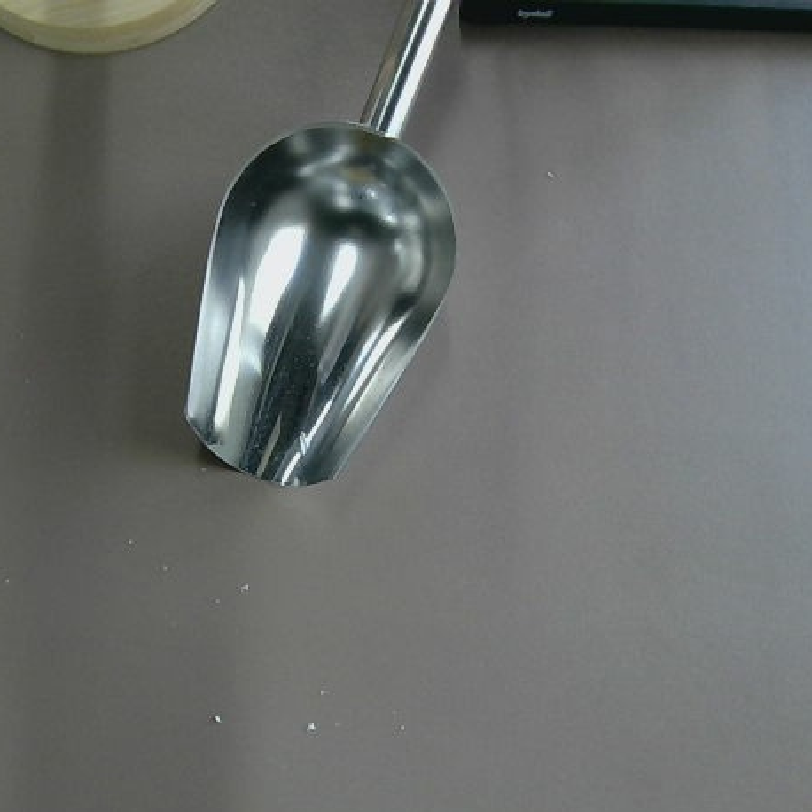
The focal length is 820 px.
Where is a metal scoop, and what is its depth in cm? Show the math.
Pixel: (316, 320)
Edge pixels: (218, 213), (454, 260)
Apparent span = sqrt((454 - 218)^2 + (260 - 213)^2) = 241 px
Real span: about 9.6 cm
Distance from the camera = focal length * real span / apparent span = 820 * 9.6 / 241 = 32.7 cm
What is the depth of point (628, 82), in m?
0.38
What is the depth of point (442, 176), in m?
0.37
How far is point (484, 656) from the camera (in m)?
0.35
